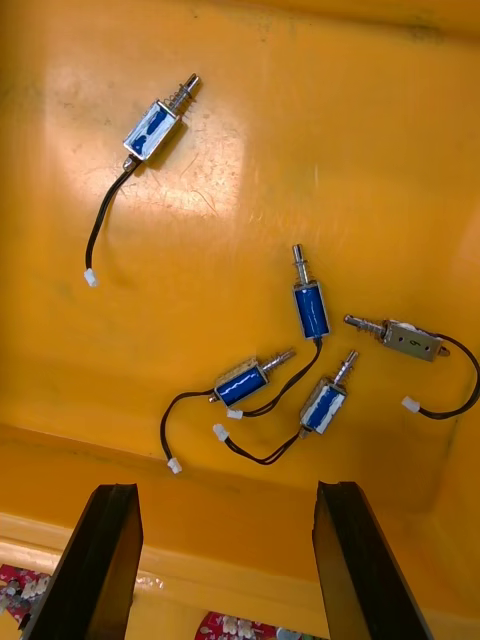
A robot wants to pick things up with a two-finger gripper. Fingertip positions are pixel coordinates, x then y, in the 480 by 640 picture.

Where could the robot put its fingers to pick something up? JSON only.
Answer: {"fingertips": [[232, 348], [280, 423]]}

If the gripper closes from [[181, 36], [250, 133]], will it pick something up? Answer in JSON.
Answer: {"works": false, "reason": "slips"}

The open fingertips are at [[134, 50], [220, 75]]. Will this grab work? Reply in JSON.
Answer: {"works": false, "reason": "slips"}

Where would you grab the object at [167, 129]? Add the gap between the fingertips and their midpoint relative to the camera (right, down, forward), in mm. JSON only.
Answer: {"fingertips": [[105, 107], [175, 197]], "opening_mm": 61, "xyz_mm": [-50, -87, 216]}

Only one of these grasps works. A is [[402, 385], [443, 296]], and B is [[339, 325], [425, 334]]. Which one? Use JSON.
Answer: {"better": "A", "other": "finger_hits_object"}

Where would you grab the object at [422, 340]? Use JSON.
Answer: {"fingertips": [[376, 361], [398, 299]]}

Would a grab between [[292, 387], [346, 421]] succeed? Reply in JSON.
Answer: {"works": true}

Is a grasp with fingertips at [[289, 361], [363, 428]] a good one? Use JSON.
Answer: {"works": false, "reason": "blocked"}

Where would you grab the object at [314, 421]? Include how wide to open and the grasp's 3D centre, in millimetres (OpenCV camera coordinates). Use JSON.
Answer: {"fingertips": [[298, 378], [354, 411]], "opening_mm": 39, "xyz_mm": [57, 51, 234]}

